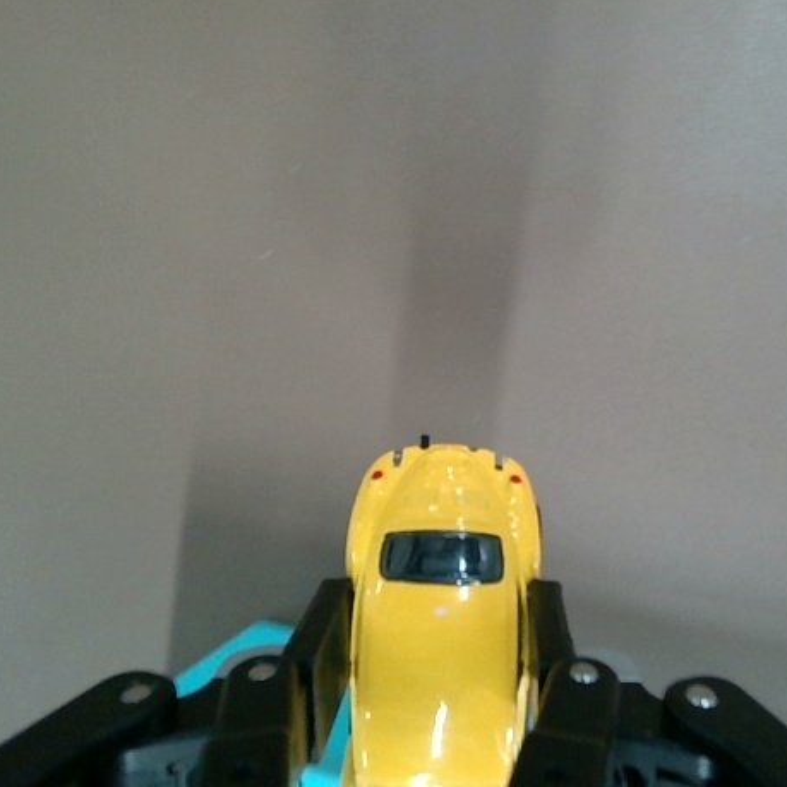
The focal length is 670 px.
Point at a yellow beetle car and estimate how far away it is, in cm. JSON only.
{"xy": [443, 539], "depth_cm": 14.2}
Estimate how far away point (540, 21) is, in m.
0.289
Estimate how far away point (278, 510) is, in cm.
32.8
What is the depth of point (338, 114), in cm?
30.5
